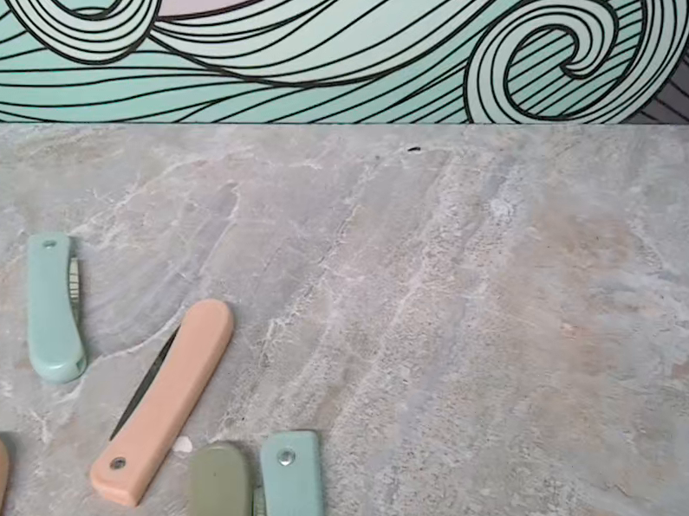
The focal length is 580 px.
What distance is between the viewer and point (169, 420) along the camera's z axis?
21.1cm

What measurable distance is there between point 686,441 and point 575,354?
5.1 cm

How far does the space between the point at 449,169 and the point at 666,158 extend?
138 mm

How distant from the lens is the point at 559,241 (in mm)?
326

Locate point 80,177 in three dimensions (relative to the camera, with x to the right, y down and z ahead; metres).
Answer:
(-0.161, -0.045, 0.345)

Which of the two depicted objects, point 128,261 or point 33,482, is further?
point 128,261

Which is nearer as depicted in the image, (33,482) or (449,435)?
(33,482)

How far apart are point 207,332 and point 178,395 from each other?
1.32 inches

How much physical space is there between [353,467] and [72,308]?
0.14 metres

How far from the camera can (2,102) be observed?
42.0 centimetres

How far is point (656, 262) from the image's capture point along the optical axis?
0.32 metres

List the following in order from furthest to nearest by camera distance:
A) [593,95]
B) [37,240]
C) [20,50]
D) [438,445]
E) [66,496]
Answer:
[593,95] → [20,50] → [37,240] → [438,445] → [66,496]

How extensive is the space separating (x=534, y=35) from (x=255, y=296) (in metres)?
0.28

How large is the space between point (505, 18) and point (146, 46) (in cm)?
24.4

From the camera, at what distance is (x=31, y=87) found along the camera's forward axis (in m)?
0.42

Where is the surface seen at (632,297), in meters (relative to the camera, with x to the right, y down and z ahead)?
(0.133, 0.020, 0.297)

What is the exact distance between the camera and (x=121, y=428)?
0.21 metres

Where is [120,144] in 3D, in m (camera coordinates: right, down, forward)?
(-0.148, -0.068, 0.378)

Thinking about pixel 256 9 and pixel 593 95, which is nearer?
pixel 256 9

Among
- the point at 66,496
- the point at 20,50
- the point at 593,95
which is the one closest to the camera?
the point at 66,496

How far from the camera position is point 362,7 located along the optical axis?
41.9 cm

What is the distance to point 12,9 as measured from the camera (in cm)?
39.7

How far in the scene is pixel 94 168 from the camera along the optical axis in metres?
0.35
